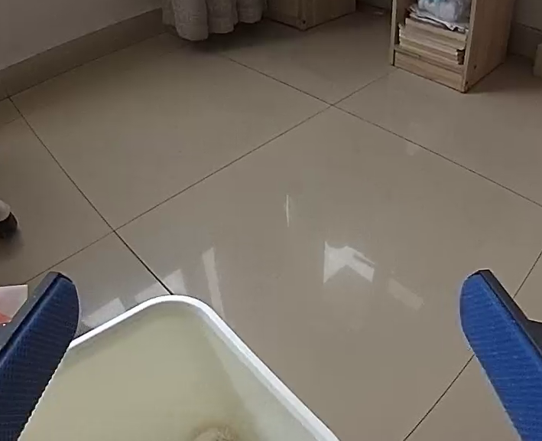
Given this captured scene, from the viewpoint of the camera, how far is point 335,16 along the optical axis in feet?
4.979

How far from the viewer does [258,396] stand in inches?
14.35

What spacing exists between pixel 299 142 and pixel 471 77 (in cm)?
51.1

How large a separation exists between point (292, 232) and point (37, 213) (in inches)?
19.82

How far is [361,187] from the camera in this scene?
88.4 cm

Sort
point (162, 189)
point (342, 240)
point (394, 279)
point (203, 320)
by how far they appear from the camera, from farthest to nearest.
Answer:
1. point (162, 189)
2. point (342, 240)
3. point (394, 279)
4. point (203, 320)

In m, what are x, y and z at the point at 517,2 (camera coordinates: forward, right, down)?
(1.150, 0.740, -0.617)

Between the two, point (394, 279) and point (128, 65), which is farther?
point (128, 65)

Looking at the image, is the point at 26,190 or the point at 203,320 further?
the point at 26,190

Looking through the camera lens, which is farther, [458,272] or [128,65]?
[128,65]

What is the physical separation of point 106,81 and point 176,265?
2.433 feet

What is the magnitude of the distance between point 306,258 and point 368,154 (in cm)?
30.9

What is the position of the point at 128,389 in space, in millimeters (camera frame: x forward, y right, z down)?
(408, -130, 160)

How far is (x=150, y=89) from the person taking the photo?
3.937ft

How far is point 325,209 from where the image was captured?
84.7 centimetres

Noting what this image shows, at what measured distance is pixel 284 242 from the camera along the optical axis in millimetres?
798

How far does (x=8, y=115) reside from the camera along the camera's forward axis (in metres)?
1.152

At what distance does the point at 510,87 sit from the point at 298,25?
2.323 feet

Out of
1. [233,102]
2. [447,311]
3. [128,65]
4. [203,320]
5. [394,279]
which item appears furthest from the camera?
[128,65]

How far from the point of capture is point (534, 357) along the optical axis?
78 millimetres

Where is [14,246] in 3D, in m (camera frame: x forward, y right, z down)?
(0.800, -0.481, 0.063)

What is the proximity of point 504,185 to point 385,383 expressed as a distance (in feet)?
1.617

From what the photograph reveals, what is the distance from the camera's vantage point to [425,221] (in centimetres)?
80.9
